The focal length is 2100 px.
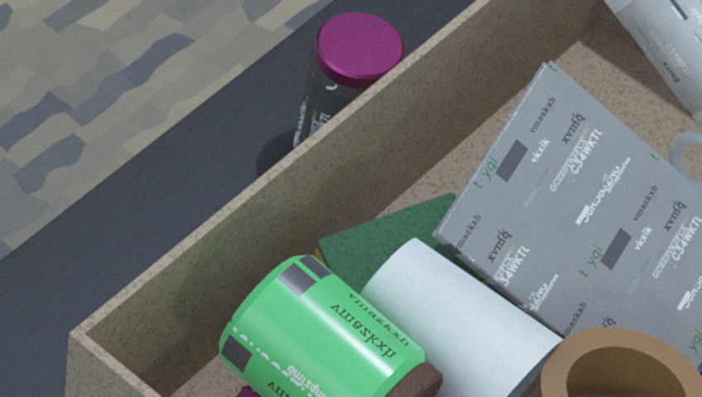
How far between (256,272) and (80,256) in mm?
147

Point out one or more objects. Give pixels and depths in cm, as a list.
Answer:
- cup (459, 324): 127.4 cm

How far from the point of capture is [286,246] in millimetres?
1398

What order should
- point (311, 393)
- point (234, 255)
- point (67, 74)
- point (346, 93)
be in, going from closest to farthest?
point (311, 393)
point (234, 255)
point (346, 93)
point (67, 74)

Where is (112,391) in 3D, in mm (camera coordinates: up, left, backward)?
(-112, 138, -1218)

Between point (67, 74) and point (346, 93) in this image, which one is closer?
point (346, 93)

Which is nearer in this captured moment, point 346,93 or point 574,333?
point 574,333

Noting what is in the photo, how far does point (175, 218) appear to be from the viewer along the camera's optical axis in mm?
1490

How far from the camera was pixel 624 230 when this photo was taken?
1.38m

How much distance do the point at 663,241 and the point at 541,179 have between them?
10.0cm

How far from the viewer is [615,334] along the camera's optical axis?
1309 millimetres

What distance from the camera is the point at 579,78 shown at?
162.6 centimetres

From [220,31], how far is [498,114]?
0.99 meters

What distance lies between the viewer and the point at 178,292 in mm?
1293

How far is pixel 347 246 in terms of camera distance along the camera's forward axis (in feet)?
4.49

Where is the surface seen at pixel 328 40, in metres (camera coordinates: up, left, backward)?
(0.110, 0.016, -1.453)

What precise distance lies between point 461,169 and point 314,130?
0.415 feet

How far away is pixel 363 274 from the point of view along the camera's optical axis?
1.36 m
